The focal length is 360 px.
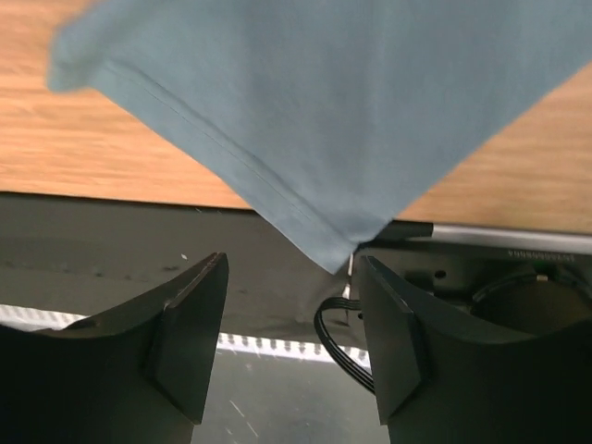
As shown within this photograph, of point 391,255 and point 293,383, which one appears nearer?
point 391,255

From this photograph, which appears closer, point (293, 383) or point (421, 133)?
point (421, 133)

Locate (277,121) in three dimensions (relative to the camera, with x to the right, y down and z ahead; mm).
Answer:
(-10, -50, 181)

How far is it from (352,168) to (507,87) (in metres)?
0.077

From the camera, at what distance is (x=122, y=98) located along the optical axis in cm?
18.6

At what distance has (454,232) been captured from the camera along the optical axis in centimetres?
19.9

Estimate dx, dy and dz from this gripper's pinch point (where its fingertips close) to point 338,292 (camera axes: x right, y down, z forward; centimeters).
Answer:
(2.9, 2.8, 8.5)

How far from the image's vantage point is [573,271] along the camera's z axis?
18.4 cm

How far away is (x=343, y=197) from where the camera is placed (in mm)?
198

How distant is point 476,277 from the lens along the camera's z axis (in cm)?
20.3

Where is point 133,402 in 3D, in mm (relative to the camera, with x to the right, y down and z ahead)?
(-31, 34, 68)

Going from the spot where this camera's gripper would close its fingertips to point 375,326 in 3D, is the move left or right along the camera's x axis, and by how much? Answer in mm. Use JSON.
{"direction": "right", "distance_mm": 29}

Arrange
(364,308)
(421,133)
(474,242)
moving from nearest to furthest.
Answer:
(364,308)
(421,133)
(474,242)

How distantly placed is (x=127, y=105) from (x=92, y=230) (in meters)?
0.095

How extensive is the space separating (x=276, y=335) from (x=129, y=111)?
176 mm

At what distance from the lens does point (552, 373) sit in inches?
1.65

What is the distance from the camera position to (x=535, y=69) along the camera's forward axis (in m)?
0.151

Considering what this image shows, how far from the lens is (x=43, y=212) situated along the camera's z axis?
235 mm

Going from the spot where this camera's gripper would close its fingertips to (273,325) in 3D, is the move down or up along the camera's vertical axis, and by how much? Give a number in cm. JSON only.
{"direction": "down", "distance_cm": 5.6}

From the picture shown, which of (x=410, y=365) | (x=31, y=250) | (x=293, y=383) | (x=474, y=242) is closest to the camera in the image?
(x=410, y=365)

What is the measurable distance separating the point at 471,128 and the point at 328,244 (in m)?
0.096

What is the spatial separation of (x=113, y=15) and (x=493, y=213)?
21.0 centimetres

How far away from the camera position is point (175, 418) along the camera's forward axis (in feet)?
0.294

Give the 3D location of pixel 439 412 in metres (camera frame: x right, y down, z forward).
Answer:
(0.027, 0.036, 0.068)

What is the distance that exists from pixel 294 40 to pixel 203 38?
4.2cm

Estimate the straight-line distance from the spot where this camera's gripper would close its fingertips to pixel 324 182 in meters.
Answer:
0.063
